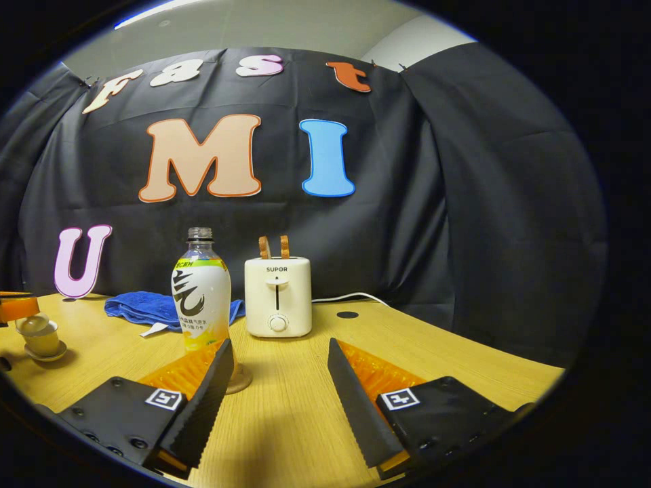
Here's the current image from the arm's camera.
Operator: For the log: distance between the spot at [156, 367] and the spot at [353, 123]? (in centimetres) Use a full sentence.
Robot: The Euclidean distance from the spot at [156, 367] to the spot at [353, 123] measures 89.8 centimeters.
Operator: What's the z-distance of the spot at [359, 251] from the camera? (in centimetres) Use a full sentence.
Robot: Along the camera's viewing axis, the spot at [359, 251] is 64.8 centimeters out.
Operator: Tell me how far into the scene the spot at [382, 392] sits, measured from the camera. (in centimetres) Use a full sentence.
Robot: Judging by eye, the spot at [382, 392] is 7.9 centimeters from the camera.
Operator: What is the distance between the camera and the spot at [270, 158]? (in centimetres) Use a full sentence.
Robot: The spot at [270, 158] has a depth from the camera of 60.0 centimeters.
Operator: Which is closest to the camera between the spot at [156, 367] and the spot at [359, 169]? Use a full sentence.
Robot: In the comparison between the spot at [156, 367] and the spot at [359, 169], the closer to the camera is the spot at [156, 367].
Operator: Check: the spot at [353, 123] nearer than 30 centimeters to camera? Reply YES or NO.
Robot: NO
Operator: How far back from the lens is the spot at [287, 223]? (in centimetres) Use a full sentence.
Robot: The distance from the camera to the spot at [287, 223] is 62.6 centimeters.
